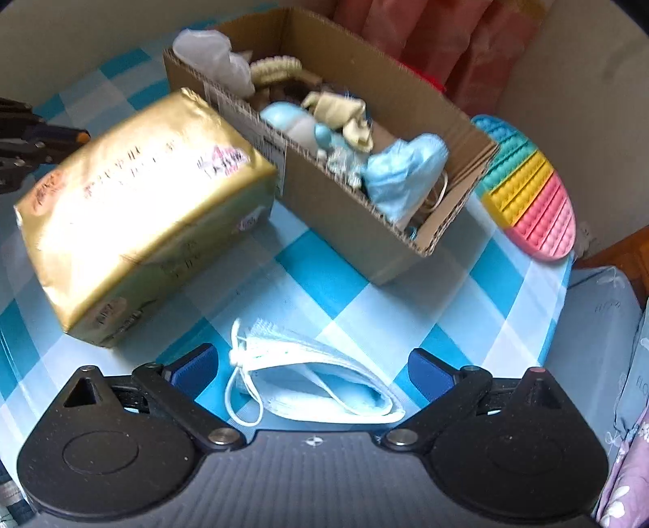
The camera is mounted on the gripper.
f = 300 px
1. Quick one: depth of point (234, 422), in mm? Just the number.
155
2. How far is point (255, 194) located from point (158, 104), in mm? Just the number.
88
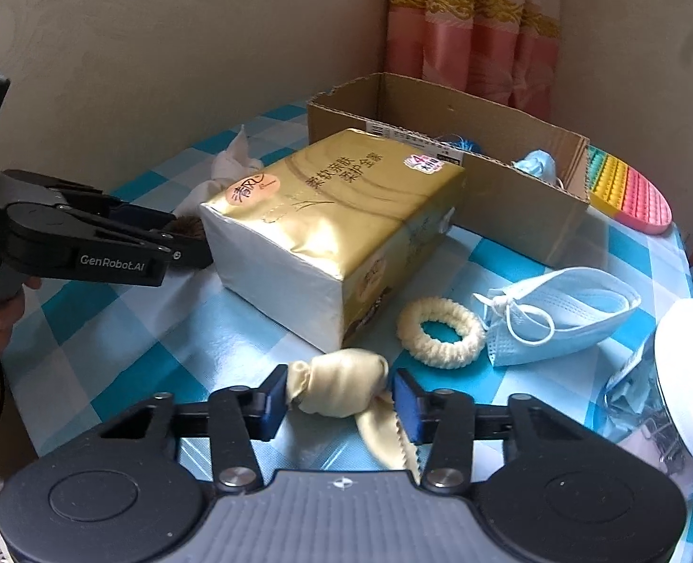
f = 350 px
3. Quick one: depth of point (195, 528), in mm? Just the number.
40
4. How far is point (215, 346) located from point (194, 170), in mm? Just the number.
222
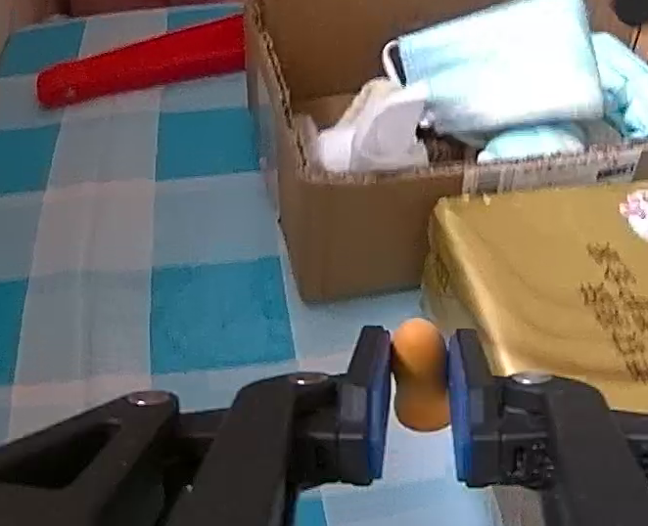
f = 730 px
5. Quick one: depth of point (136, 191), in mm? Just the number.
339
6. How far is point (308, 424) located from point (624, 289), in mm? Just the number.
147
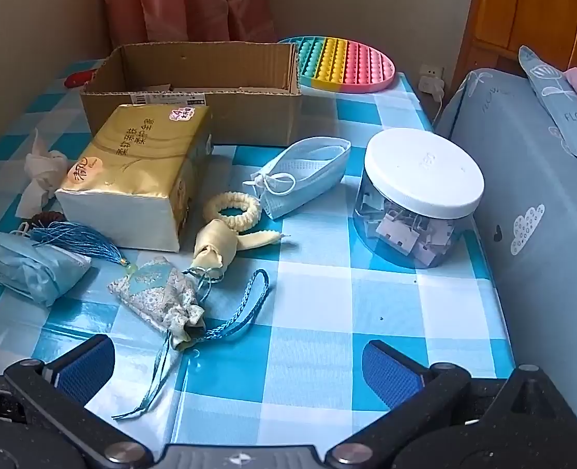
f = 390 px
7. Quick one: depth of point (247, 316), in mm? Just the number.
253
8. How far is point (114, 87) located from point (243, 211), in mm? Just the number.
251
